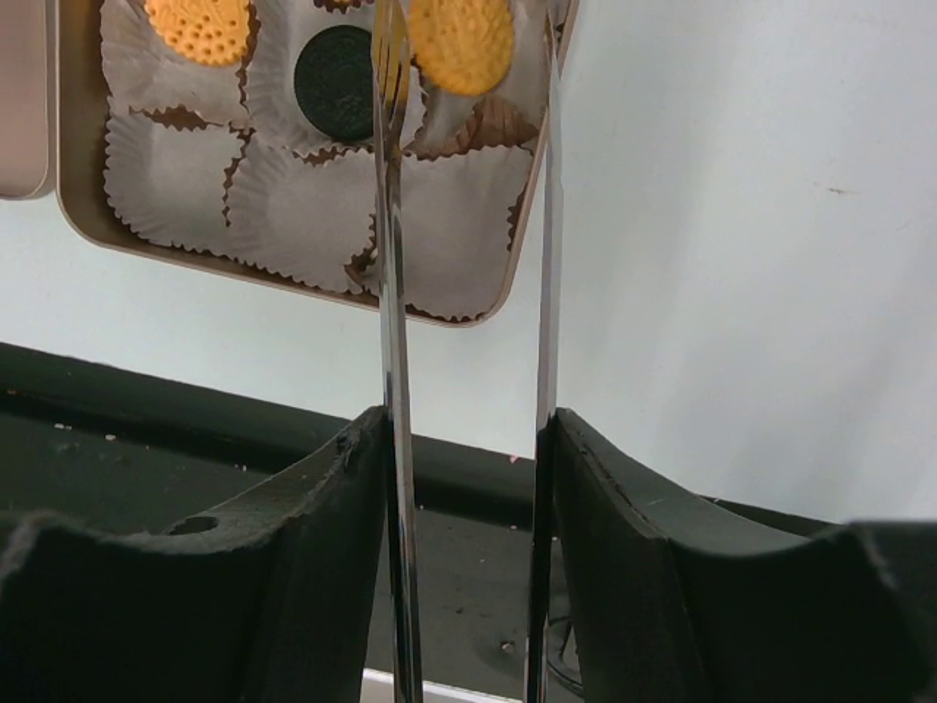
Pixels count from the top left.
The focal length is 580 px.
Question: Is the orange fish cookie at pixel (460, 37) within a radius of 3 inches around the gripper fingertips? Return JSON.
Answer: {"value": false}

Question: left or right for the black cookie at pixel (333, 88)
Return JSON.
Answer: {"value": "left"}

Question: What's the approach-axis offset to the black cookie at pixel (333, 88) from the fingertips? Give it in inches. Return JSON.
Answer: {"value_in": 6.4}

